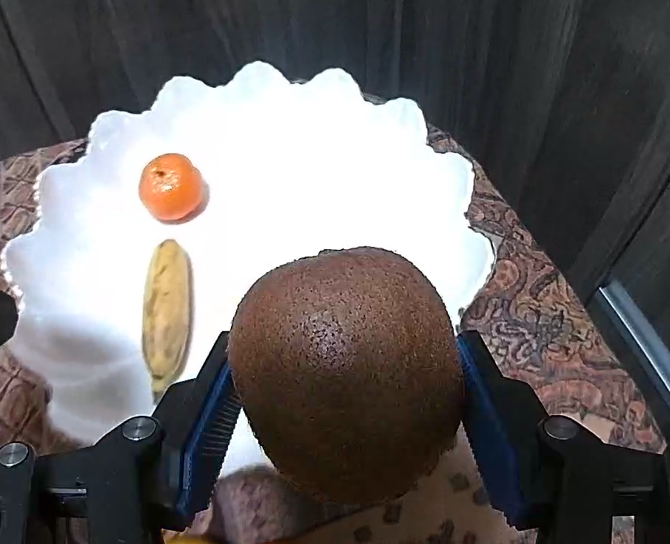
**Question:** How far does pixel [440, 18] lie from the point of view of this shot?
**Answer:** About 41.1 centimeters.

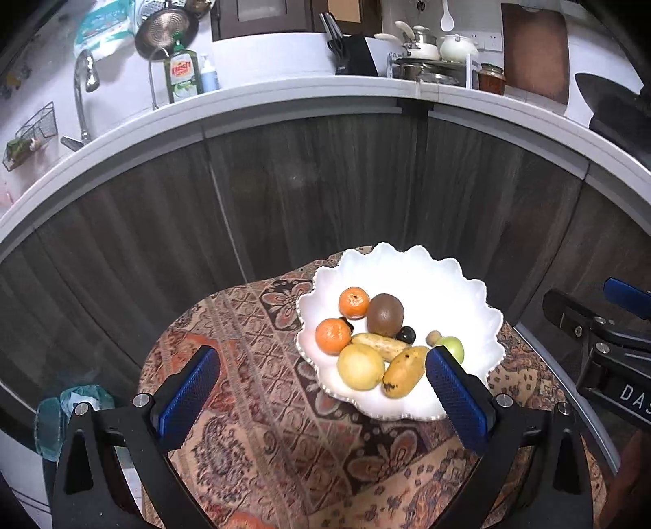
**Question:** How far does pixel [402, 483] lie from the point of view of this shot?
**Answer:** About 20.0 centimeters.

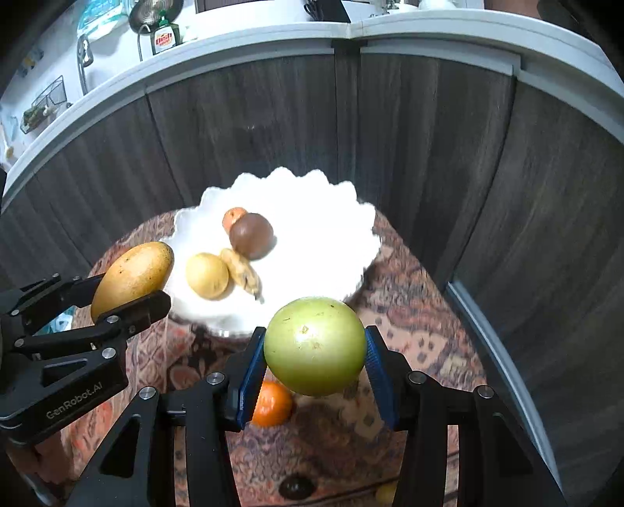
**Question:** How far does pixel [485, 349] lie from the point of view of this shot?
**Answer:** About 28.7 centimeters.

